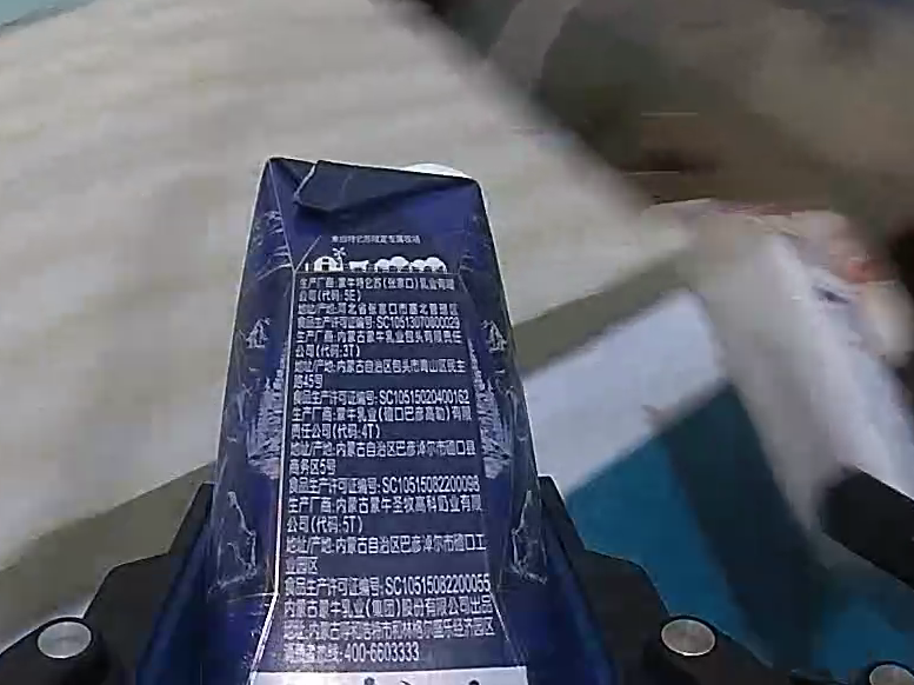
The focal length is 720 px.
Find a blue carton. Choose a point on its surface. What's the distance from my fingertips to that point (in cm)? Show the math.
Where the fingertips would meet: pixel (377, 516), depth ≈ 13.1 cm
Blue carton: pixel (380, 593), depth ≈ 8.6 cm
Forward = object depth - fingertip depth = 8.6 - 13.1 = -4.5 cm
Right of the fingertips ≈ 0.0 cm
Down from the fingertips ≈ -0.2 cm
Total distance = √(forward² + right² + down²) = √((-4.5)² + 0.0² + (-0.2)²) = 4.5 cm
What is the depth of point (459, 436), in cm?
10.1
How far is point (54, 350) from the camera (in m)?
0.208
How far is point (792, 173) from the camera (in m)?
0.445
